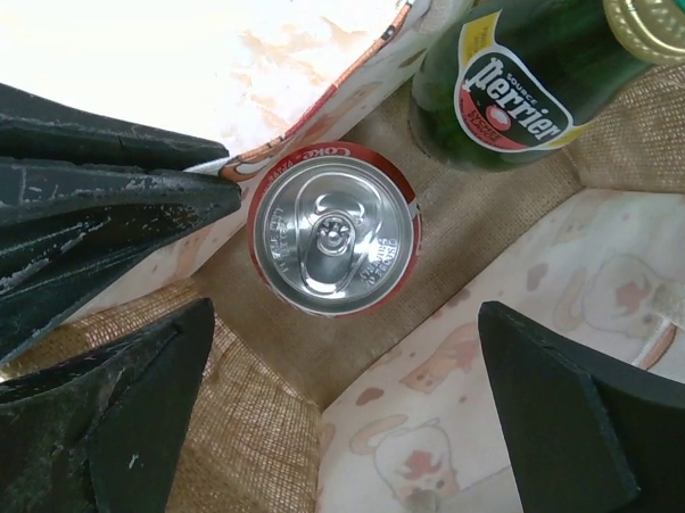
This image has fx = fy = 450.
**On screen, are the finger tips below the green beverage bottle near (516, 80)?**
Yes

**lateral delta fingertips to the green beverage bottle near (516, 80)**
Right 50 millimetres

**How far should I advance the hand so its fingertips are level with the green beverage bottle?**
39 millimetres

